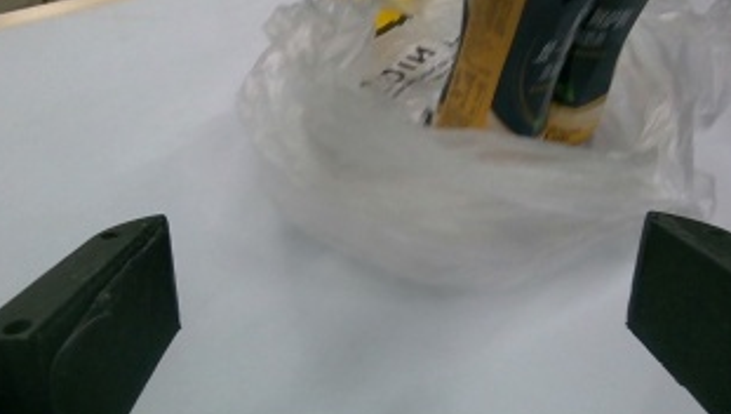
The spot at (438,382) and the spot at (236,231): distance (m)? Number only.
0.116
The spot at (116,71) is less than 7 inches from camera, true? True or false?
false
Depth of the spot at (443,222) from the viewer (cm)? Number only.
24.5
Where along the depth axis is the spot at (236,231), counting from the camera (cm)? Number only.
24.6
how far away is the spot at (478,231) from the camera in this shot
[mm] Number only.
249
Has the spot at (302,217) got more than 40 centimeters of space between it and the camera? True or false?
false
